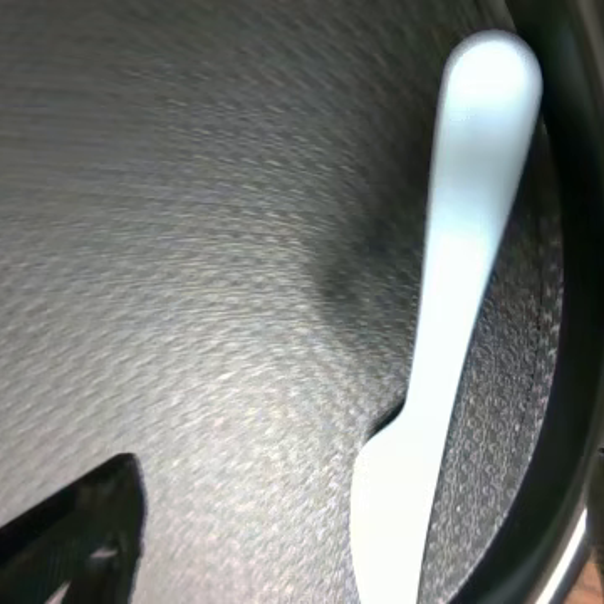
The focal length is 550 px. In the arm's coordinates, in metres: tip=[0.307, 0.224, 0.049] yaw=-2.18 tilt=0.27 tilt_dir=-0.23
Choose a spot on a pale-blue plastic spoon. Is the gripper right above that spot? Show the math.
Pale-blue plastic spoon: at (462, 254)
Spot straight below the gripper: (386, 387)
Gap right in the picture ≈ 0.019 m
Gap up in the picture ≈ 0.038 m
Picture right, in the arm's axes = (cos(yaw), sin(yaw)) = (cos(-2.18), sin(-2.18)) = (-0.572, -0.820)
Picture up, in the arm's axes = (-sin(yaw), cos(yaw)) = (0.820, -0.572)
Move = gap right × picture right + gap up × picture up = 0.019 × (-0.572, -0.820) + 0.038 × (0.820, -0.572) = (0.020, -0.037) m
Target = tip + move = (0.307, 0.224) + (0.020, -0.037) = (0.327, 0.187) m
Distance to move = √(0.020² + (-0.037)²) = 0.042 m
Lined up (within 0.02 m)? 0.042 ≥ 0.02, so no
